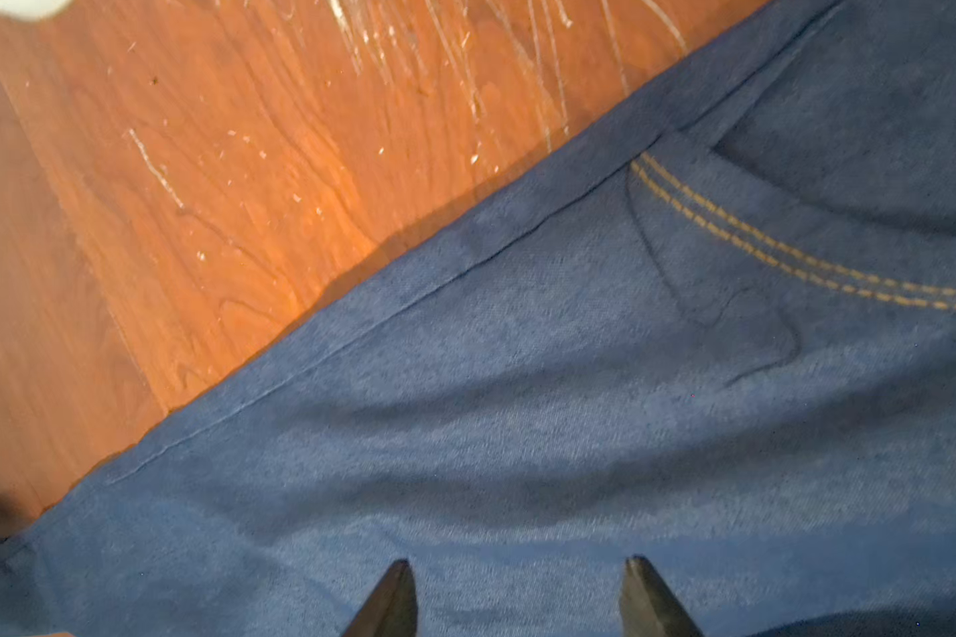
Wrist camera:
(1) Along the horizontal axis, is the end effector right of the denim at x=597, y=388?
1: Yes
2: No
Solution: 2
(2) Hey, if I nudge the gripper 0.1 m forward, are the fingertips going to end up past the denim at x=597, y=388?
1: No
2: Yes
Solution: 2
